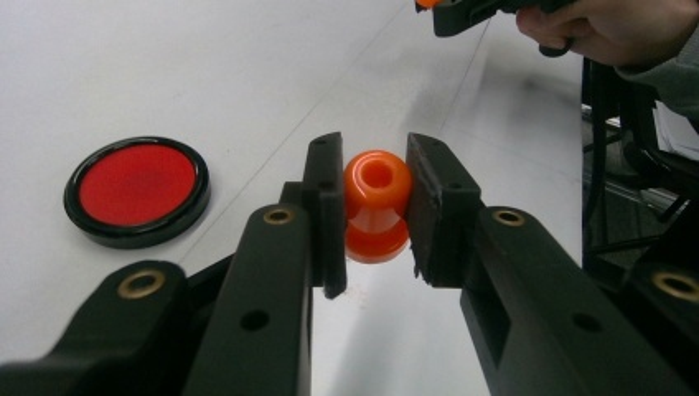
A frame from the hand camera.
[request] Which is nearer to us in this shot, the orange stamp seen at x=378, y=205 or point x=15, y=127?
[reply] Comparing how far the orange stamp seen at x=378, y=205 and point x=15, y=127 are from the camera, the nearer is the orange stamp seen at x=378, y=205.
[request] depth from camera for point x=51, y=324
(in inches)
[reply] Point x=51, y=324 sits 5.9 inches from the camera.
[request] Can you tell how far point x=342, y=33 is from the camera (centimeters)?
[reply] Along the camera's viewing axis, point x=342, y=33 is 33.8 centimeters out.
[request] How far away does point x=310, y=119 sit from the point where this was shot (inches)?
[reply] Along the camera's viewing axis, point x=310, y=119 is 10.1 inches out.
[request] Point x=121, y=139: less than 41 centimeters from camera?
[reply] yes
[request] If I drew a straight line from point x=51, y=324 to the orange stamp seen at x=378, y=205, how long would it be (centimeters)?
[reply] The 3D distance between point x=51, y=324 and the orange stamp seen at x=378, y=205 comes to 15.5 centimeters.
